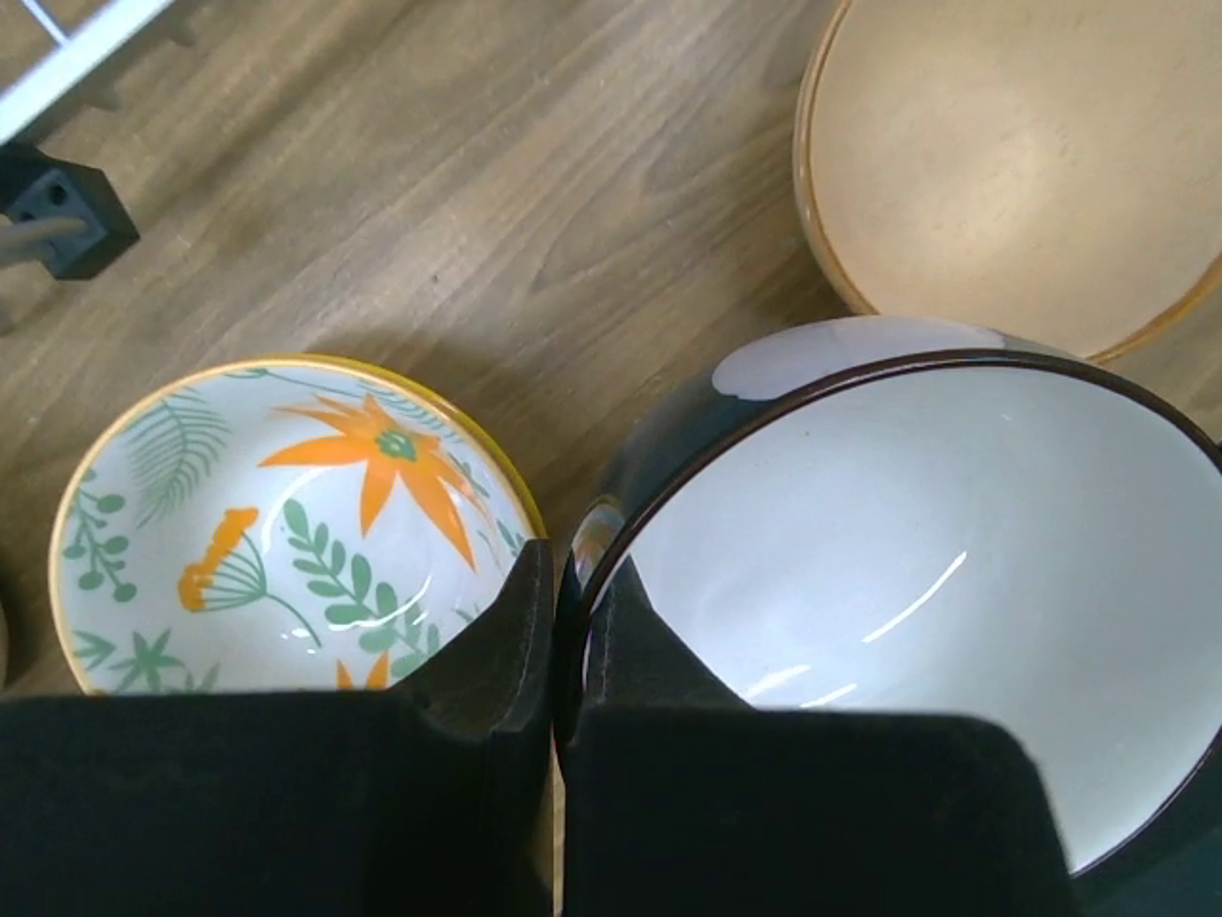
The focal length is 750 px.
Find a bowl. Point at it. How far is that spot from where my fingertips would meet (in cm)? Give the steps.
Where the fingertips would meet: pixel (583, 562), depth ~ 14.9 cm
Bowl: pixel (287, 524), depth ~ 22.4 cm
Ahead = object depth - fingertip depth = 22.4 - 14.9 = 7.5 cm
Right of the fingertips ~ -9.2 cm
Down from the fingertips ~ -0.2 cm
Total distance = sqrt(ahead**2 + right**2 + down**2) = sqrt(7.5**2 + (-9.2)**2 + (-0.2)**2) = 11.9 cm
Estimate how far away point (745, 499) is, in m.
0.152
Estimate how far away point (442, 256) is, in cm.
22.9
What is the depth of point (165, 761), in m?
0.032
